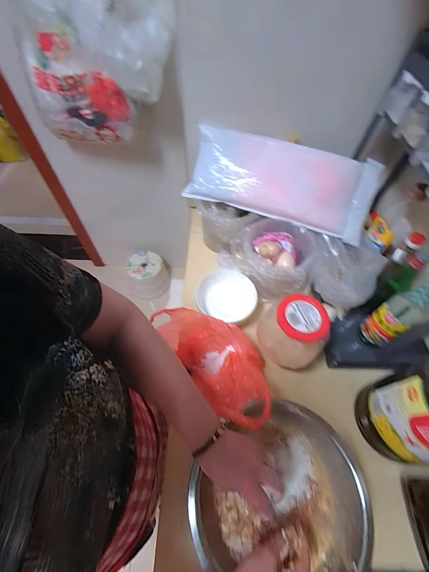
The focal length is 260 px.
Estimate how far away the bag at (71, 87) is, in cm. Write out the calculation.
Opposite edges: (23, 40), (132, 135)
True size ≈ 44.2 cm
Apparent size = sqrt((132 - 23)^2 + (135 - 40)^2) = 145 px
Distance = focal length * true size / apparent size = 260 * 44.2 / 145 = 79.3 cm
